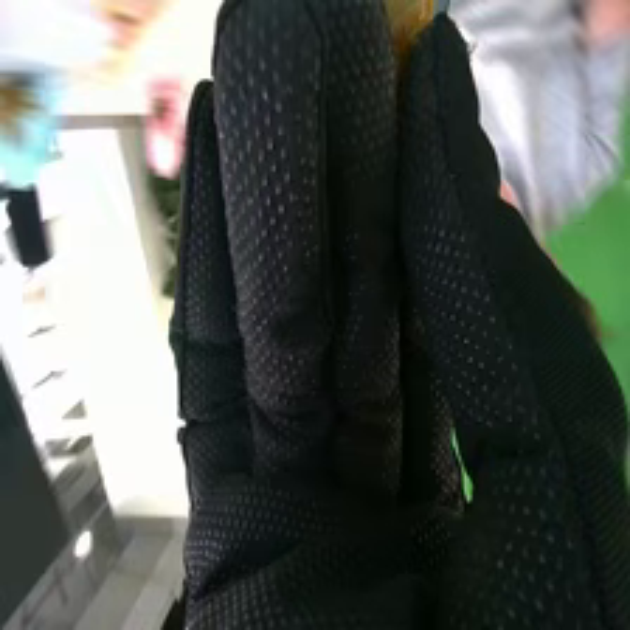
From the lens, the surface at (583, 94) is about 60.8 centimetres away.
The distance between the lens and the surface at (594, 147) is 62.8 centimetres.
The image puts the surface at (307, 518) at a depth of 7.2 centimetres.
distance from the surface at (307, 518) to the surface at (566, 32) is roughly 76.4 centimetres
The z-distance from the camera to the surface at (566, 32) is 58.7 centimetres.
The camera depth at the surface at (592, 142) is 62.6 centimetres.
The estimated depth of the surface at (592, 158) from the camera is 63.5 centimetres.
